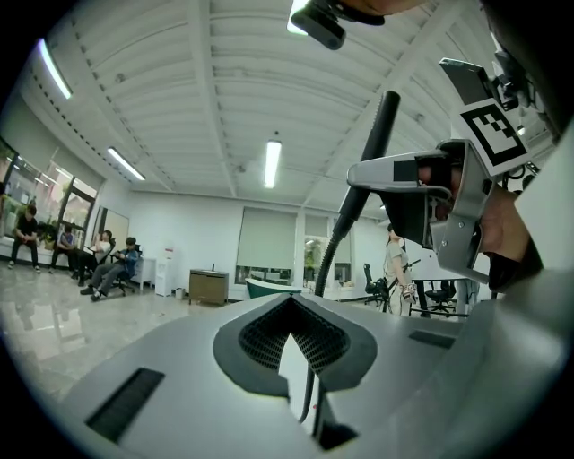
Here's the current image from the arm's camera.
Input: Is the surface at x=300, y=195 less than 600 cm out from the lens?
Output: Yes
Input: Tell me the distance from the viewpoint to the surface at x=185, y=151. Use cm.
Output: 195.1 cm
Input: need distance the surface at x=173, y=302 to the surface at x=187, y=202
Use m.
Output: 2.534 m
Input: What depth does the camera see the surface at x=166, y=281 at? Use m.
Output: 2.293 m
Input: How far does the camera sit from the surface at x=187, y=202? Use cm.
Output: 319.1 cm
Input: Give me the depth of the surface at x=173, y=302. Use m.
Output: 2.037 m
